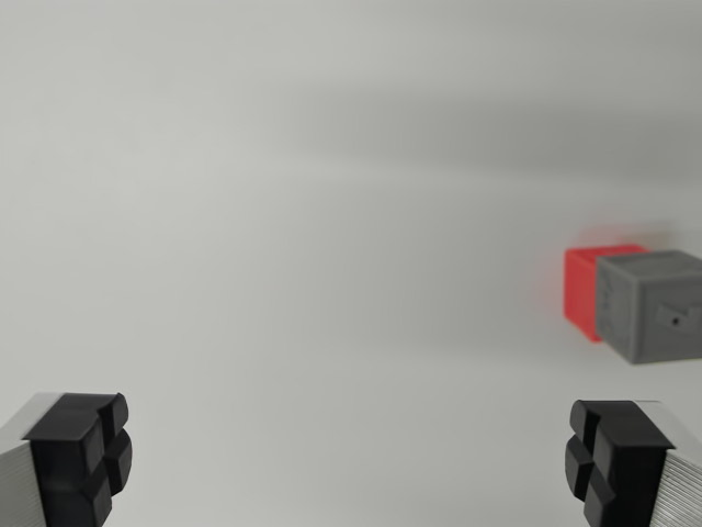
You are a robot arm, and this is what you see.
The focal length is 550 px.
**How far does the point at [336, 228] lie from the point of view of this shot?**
41.9 centimeters.

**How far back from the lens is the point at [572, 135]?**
The depth is 40.4 centimeters.

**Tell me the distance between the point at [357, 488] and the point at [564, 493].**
About 17.7 centimeters.

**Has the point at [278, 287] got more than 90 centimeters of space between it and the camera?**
No.

